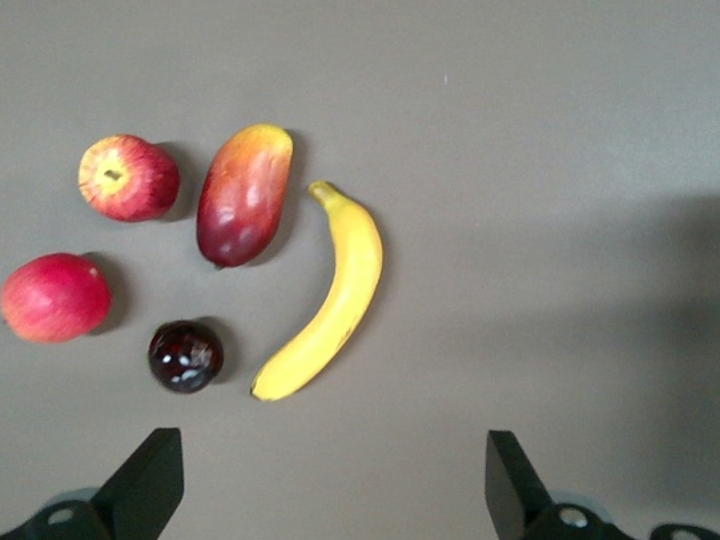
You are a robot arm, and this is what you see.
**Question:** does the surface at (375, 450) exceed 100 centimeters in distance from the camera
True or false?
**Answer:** False

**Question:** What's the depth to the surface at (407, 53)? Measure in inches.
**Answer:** 16.8 inches

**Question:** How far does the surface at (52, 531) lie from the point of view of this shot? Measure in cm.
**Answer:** 10.0 centimeters

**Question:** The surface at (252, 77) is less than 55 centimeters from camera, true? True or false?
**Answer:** True

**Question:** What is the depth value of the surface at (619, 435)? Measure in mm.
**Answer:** 432 millimeters

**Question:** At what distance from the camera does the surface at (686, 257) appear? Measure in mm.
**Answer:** 415 millimeters

